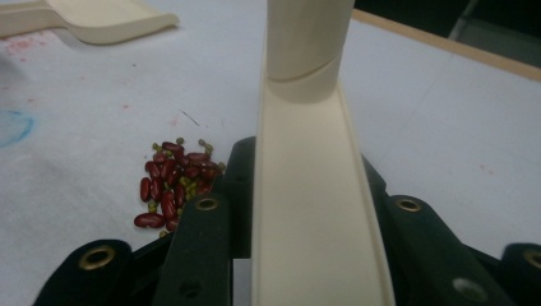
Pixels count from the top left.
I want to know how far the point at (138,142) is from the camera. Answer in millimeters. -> About 191 mm from the camera.
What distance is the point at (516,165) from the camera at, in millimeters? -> It's about 205 mm away.
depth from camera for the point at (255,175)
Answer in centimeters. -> Estimated at 8.3 cm.
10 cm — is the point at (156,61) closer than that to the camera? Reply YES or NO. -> NO
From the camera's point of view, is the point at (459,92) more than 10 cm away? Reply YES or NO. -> YES
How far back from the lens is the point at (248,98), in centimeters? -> It's roughly 23.4 cm from the lens.
